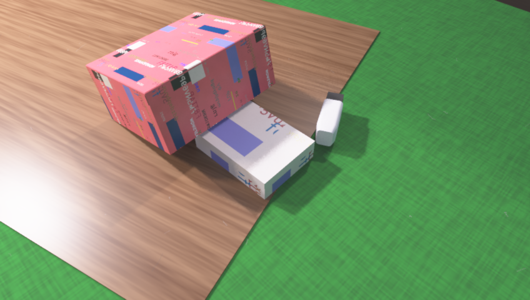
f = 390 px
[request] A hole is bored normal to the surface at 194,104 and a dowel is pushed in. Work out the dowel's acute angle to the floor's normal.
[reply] 77 degrees.
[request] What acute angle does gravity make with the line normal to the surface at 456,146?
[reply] 0 degrees.
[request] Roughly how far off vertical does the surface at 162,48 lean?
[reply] 77 degrees.
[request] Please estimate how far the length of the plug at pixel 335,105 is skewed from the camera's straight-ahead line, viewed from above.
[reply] 17 degrees.
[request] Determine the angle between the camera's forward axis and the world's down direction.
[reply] 42 degrees.
